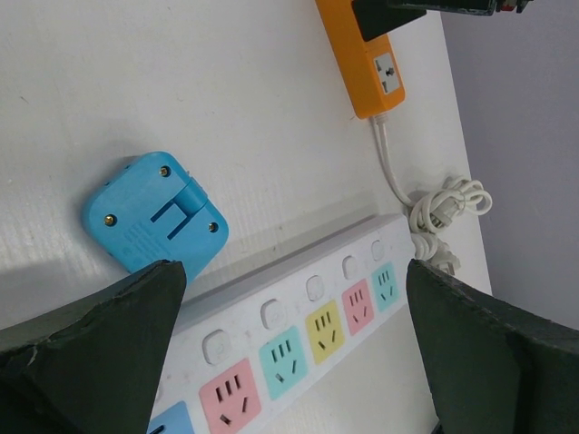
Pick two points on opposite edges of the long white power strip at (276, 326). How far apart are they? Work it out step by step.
Physical span ~ 7.7 cm
Edge pixels: (253, 274), (306, 390)
Span in pixels = sqrt((306 - 253)**2 + (390 - 274)**2) = 128 px
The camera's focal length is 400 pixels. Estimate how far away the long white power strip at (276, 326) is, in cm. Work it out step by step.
Depth = focal length * physical span / span in pixels = 400 * 7.7 / 128 = 24.1 cm
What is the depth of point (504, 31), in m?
0.538
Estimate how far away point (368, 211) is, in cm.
36.1
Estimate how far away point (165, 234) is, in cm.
19.2
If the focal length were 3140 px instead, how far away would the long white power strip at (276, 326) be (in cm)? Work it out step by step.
Depth = focal length * physical span / span in pixels = 3140 * 7.7 / 128 = 188.9 cm
